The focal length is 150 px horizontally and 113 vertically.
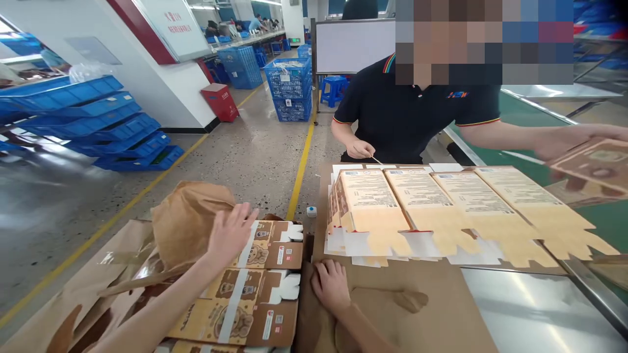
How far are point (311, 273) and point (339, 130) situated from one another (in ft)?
2.193

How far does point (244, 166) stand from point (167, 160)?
95.7 centimetres

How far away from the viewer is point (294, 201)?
1.323m

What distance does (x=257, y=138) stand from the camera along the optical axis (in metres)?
1.936

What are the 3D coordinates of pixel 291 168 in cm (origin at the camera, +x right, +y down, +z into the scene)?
(-19.3, -11.5, 155.7)

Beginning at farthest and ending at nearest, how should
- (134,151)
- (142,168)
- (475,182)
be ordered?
1. (142,168)
2. (134,151)
3. (475,182)

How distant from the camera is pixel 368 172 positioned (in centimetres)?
26.2

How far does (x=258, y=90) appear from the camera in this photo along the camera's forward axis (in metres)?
2.935

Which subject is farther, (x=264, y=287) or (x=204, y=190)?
(x=204, y=190)

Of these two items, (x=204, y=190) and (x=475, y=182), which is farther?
(x=204, y=190)

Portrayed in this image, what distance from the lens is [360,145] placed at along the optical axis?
0.530m

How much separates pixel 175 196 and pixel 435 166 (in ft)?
2.035

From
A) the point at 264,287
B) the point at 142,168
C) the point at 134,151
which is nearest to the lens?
the point at 264,287

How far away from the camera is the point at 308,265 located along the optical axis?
15.69 inches

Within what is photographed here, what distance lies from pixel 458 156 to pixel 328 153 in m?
1.153

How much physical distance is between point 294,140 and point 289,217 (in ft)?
4.016

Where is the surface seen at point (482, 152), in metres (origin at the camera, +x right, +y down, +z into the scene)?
(0.729, -0.138, 0.641)

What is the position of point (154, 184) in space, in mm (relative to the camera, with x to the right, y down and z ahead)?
(-1666, 92, 1617)

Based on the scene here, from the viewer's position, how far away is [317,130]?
204.8 cm

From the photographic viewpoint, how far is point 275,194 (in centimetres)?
138.3

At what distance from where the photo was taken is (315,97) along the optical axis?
1768mm

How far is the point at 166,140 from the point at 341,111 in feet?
7.098

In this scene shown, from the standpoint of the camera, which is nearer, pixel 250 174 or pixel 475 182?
pixel 475 182
